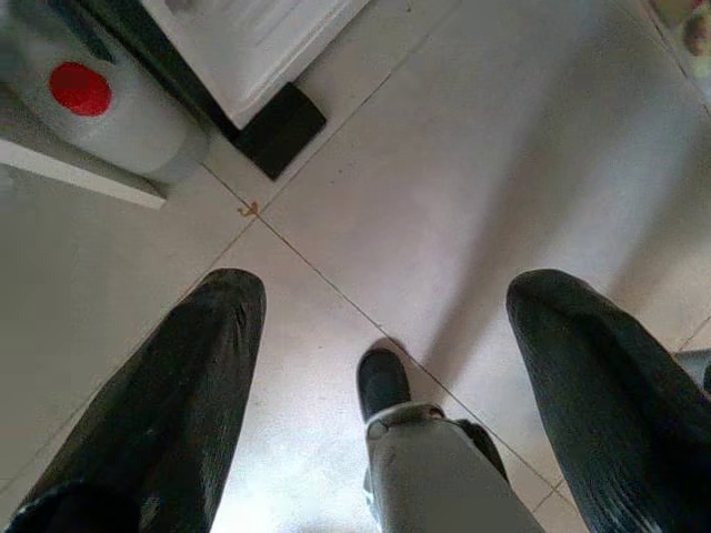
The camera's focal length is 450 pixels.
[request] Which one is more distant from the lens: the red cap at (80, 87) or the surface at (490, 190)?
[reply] surface at (490, 190)
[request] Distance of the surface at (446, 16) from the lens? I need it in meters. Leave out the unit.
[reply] 0.617
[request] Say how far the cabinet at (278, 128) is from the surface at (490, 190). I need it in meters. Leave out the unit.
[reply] 0.296
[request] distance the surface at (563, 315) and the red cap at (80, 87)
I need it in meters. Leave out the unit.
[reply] 0.407
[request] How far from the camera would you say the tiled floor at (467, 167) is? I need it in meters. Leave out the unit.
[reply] 0.620
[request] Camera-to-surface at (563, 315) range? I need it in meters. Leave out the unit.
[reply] 0.078
